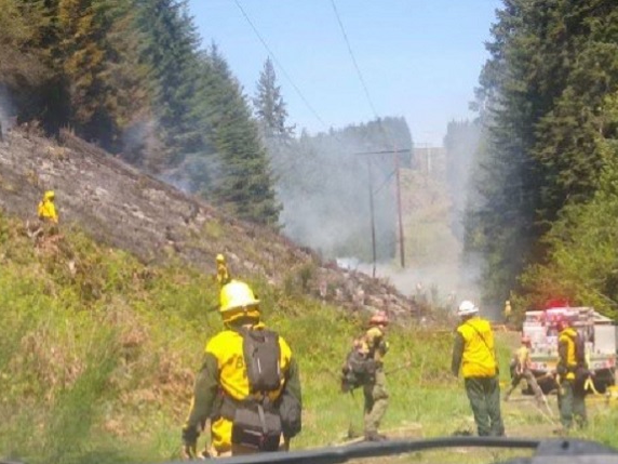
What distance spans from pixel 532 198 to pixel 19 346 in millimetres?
40988

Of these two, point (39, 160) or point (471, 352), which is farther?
point (39, 160)

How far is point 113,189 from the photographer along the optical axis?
148 feet

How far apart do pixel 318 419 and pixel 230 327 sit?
11.9 m

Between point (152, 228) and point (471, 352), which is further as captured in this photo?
point (152, 228)

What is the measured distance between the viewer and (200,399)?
8400 mm

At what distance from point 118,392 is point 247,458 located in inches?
342

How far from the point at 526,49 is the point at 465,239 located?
2313cm

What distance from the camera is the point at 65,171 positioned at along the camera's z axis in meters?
44.5

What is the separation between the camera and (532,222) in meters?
52.9

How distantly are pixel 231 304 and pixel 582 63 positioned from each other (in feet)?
133

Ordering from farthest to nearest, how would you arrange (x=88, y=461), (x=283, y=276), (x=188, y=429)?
(x=283, y=276)
(x=88, y=461)
(x=188, y=429)

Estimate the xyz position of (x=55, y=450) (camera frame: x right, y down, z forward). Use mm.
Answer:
(-1775, 1530, 9903)

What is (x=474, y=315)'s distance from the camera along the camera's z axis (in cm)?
1597

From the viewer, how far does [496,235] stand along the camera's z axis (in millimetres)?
55834

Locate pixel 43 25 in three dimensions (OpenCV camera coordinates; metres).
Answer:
(-9.26, -7.20, 49.31)

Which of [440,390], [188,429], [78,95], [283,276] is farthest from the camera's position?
[78,95]

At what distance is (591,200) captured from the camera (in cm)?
4471

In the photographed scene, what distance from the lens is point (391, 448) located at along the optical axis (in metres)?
4.44

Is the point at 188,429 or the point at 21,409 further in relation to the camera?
the point at 21,409

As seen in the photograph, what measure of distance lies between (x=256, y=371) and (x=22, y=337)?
5.47 metres

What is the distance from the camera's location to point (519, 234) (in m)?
54.1

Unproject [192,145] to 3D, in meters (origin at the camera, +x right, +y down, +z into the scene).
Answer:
(-5.39, -4.01, 65.70)
